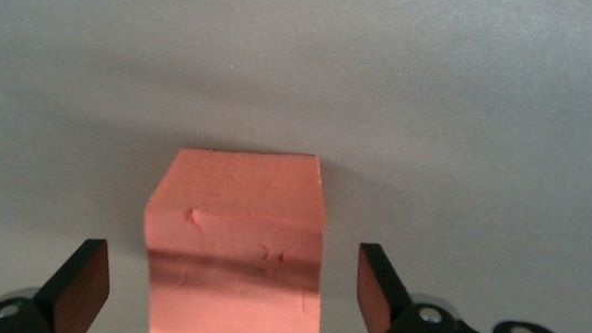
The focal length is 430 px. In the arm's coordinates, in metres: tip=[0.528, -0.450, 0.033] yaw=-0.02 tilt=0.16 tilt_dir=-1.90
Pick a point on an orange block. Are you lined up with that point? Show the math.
Orange block: at (235, 262)
Spot straight below the gripper: (233, 267)
Gap right in the image ≈ 0.004 m
Gap up in the image ≈ 0.017 m
Image right, in the arm's axes = (cos(yaw), sin(yaw)) = (cos(-0.02), sin(-0.02)) = (1.000, -0.020)
Image up, in the arm's axes = (-sin(yaw), cos(yaw)) = (0.020, 1.000)
Move = gap right · image right + gap up · image up = 0.004 · (1.000, -0.020) + 0.017 · (0.020, 1.000) = (0.004, 0.017) m
Goal = tip + move = (0.528, -0.450) + (0.004, 0.017) = (0.532, -0.433) m
Length of the move = √(0.004² + 0.017²) = 0.017 m
Lined up (within 0.02 m)? 0.017 < 0.02, so yes
